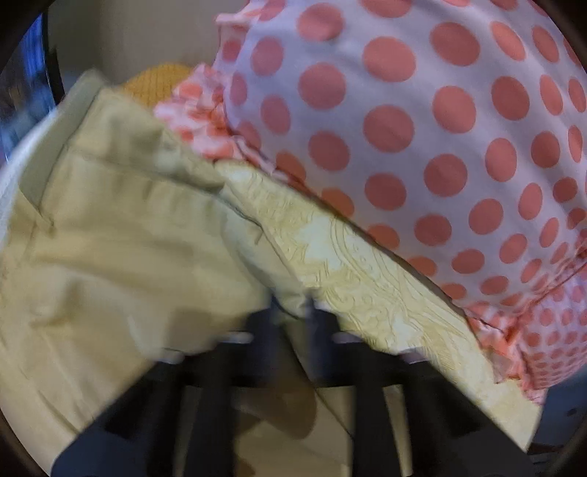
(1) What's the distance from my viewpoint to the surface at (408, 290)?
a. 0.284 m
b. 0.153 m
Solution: b
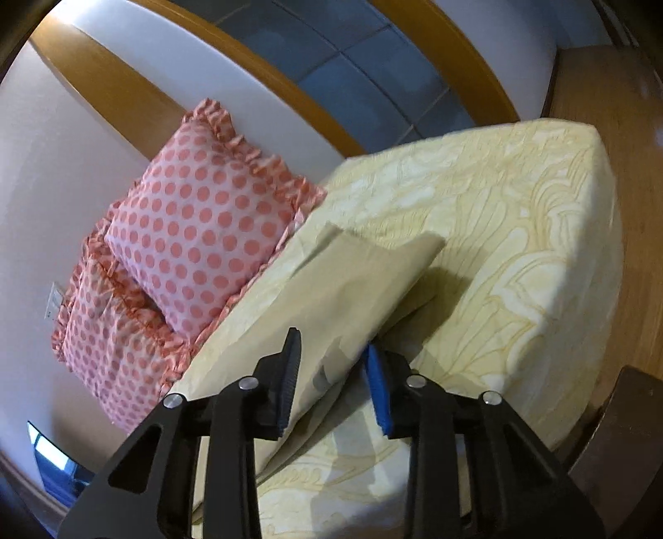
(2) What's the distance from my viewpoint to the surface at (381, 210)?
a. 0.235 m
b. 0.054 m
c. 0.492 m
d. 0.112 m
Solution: a
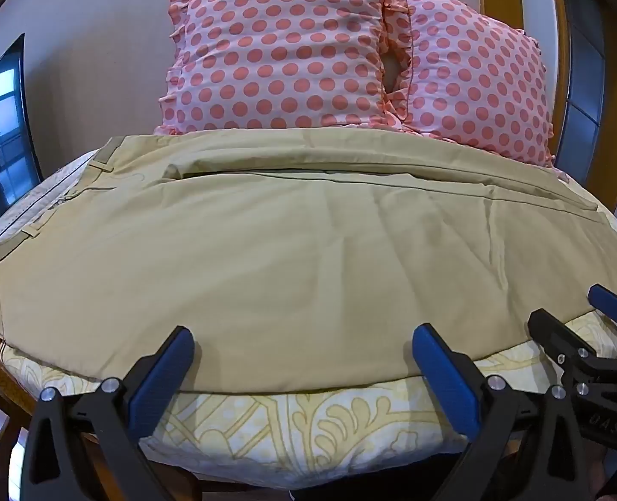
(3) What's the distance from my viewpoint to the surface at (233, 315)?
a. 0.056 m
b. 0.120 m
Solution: b
